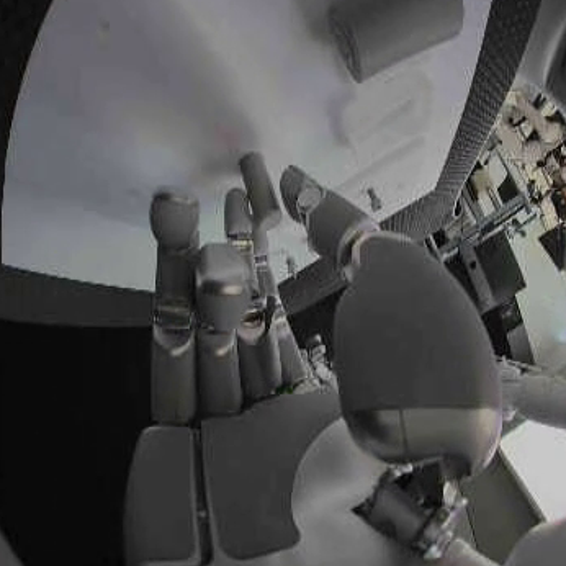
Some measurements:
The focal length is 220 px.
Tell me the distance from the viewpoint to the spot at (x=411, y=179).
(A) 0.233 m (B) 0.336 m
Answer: A
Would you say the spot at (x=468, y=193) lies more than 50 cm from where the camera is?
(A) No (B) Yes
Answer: B
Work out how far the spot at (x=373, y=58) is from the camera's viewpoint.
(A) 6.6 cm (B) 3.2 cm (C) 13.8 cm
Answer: A
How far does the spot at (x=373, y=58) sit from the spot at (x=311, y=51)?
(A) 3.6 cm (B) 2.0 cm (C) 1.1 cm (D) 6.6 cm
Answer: A
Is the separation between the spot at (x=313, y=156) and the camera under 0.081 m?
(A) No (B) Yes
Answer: A
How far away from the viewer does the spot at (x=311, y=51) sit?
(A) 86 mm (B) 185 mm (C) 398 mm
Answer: A
